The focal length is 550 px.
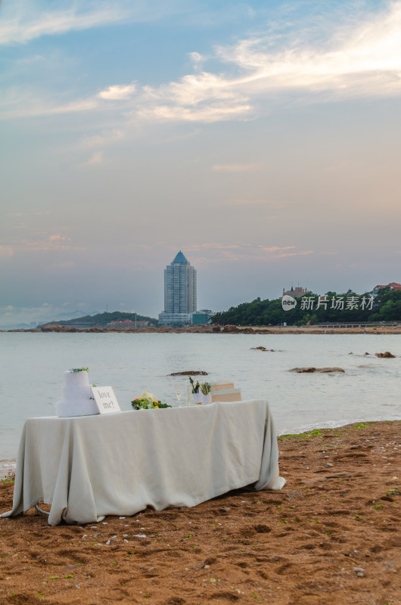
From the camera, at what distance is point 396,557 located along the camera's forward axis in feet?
11.6

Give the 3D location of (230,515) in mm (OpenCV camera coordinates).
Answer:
(264, 1885, 4828)

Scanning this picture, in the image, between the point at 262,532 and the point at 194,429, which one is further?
the point at 194,429

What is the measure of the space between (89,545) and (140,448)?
39.0 inches

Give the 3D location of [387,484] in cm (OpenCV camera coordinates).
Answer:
(183, 178, 535)

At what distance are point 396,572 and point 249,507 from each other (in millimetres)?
1889

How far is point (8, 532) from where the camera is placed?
448cm

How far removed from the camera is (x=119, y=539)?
4.23 metres

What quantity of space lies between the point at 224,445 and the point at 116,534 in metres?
1.45

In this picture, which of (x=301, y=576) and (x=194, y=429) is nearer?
(x=301, y=576)

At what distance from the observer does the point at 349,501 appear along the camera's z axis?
16.0 ft

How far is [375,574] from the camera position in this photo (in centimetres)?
334

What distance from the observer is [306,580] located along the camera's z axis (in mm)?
3336

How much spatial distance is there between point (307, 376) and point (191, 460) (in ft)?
75.5

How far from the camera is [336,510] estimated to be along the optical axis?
4.64 meters

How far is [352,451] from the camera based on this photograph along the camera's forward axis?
7.82 metres

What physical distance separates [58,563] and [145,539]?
2.40 feet

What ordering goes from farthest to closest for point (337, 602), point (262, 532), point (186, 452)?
point (186, 452), point (262, 532), point (337, 602)

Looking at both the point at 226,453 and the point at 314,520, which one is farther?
the point at 226,453

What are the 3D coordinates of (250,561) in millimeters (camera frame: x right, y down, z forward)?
(338, 1740, 3664)

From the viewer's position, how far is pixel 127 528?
4461mm

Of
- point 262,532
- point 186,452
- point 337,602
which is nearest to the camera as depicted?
point 337,602

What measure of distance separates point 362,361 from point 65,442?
115 feet
